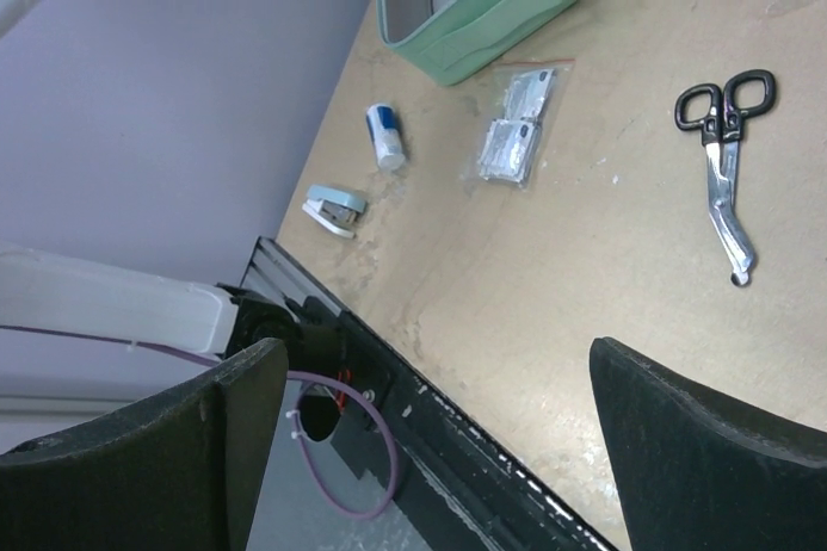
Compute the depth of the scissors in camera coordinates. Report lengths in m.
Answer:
0.347 meters
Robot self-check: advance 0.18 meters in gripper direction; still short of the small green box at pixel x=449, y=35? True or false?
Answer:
True
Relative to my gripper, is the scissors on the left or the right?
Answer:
Right
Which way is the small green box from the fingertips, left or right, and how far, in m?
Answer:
0.008 meters right
